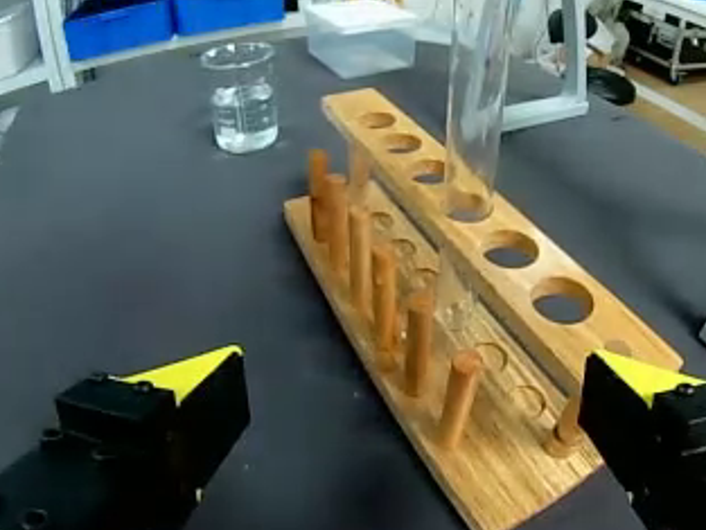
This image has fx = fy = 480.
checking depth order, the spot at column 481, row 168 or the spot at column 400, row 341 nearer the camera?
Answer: the spot at column 481, row 168
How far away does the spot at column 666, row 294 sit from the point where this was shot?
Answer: 25.1 cm
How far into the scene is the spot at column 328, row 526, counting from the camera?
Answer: 17.8 cm
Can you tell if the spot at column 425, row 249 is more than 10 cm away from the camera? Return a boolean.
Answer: true
